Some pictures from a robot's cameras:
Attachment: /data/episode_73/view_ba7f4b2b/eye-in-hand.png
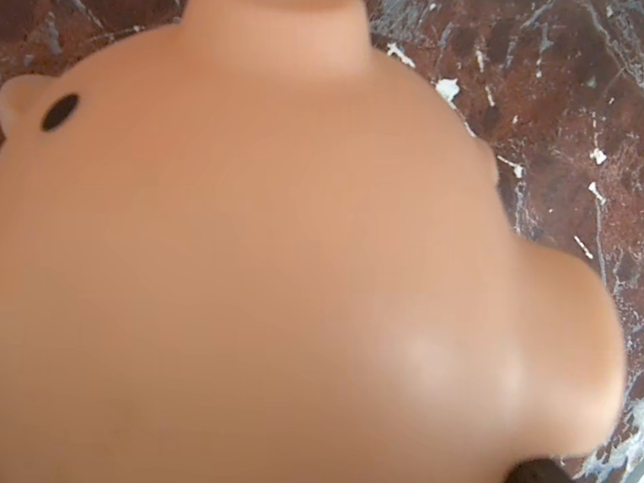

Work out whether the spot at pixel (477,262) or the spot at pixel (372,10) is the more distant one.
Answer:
The spot at pixel (372,10).
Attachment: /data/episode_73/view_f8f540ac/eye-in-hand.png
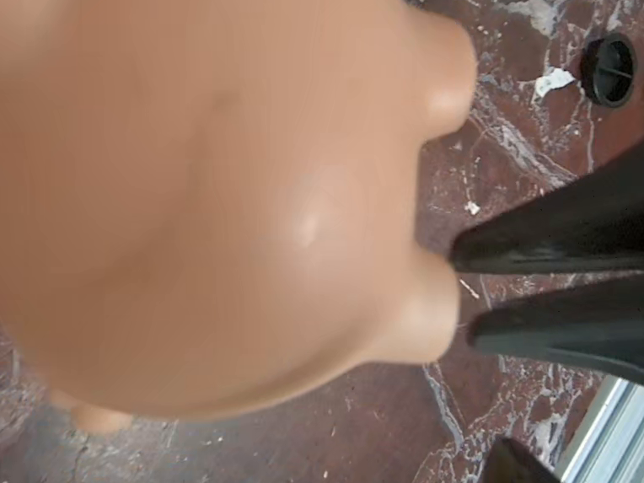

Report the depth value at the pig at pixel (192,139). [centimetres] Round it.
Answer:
About 9 cm.
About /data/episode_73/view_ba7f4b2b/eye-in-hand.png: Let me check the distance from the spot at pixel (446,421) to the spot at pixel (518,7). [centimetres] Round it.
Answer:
About 16 cm.
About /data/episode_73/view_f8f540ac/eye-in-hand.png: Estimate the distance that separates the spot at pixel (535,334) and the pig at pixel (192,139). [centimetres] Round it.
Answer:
About 8 cm.
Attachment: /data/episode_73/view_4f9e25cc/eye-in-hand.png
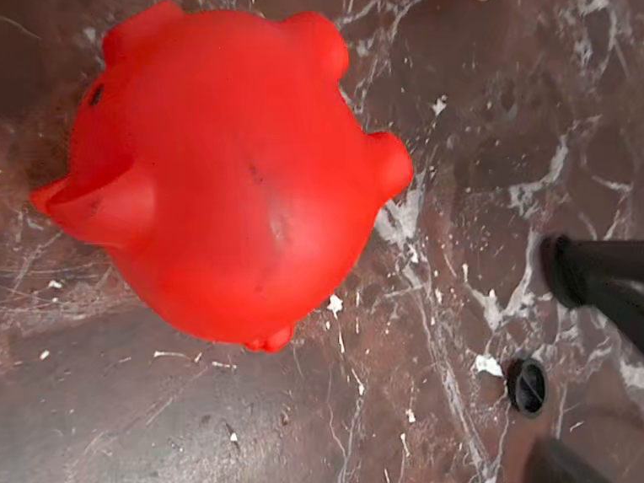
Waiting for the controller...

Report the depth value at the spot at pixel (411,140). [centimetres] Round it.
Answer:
About 36 cm.
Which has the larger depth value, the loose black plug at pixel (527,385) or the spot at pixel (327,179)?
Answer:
The loose black plug at pixel (527,385).
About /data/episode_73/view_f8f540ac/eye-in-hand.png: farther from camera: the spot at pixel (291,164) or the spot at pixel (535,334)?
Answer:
The spot at pixel (535,334).
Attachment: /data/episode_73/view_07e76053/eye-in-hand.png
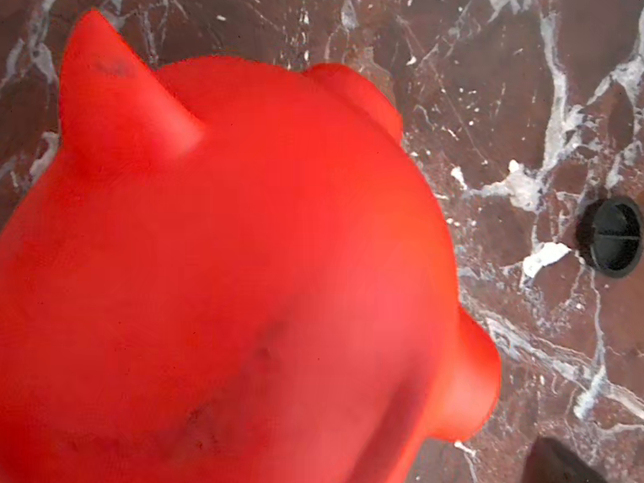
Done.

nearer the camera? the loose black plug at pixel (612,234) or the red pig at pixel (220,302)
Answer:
The red pig.
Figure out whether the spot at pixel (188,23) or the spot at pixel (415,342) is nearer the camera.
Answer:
The spot at pixel (415,342).
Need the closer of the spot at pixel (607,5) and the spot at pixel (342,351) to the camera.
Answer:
The spot at pixel (342,351).
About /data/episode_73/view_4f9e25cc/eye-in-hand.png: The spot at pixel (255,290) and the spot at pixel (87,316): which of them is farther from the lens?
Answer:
The spot at pixel (87,316).
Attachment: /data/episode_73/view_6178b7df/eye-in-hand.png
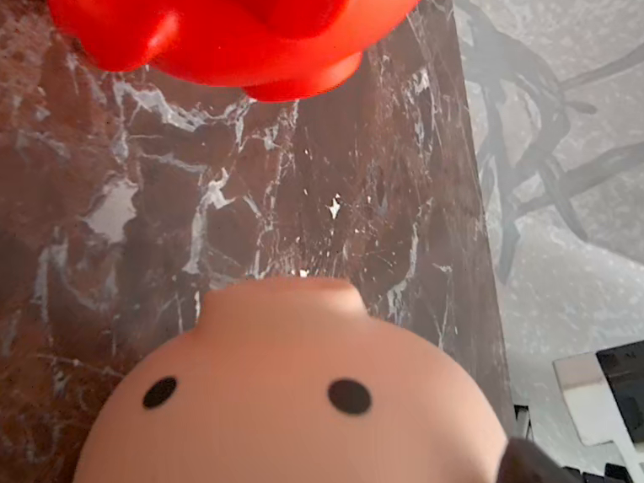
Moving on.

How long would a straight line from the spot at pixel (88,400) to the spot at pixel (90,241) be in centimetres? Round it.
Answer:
About 4 cm.
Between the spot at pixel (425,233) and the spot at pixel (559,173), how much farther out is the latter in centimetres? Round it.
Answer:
About 26 cm.
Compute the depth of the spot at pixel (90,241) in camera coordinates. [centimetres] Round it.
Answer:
About 15 cm.
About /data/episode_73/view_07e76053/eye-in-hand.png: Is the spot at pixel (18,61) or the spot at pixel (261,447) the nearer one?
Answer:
The spot at pixel (261,447).
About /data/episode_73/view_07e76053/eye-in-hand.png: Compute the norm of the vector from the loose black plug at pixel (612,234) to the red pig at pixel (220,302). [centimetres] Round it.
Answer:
About 24 cm.
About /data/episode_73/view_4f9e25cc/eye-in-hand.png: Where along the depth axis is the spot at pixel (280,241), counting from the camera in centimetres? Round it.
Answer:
About 17 cm.
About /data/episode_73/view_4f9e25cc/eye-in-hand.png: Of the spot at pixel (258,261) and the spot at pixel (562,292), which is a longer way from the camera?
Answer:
The spot at pixel (562,292).
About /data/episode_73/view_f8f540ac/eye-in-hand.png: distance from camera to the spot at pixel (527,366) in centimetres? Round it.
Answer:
About 32 cm.
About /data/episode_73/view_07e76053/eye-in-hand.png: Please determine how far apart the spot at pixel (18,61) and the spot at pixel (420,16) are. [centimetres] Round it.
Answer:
About 15 cm.
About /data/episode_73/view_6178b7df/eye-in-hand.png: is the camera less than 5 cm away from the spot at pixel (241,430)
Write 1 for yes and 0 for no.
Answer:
0
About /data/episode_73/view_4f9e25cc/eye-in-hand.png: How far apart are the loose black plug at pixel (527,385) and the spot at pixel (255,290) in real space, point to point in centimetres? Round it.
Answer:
About 29 cm.
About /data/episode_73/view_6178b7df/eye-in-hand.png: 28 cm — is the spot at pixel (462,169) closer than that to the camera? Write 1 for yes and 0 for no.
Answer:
0
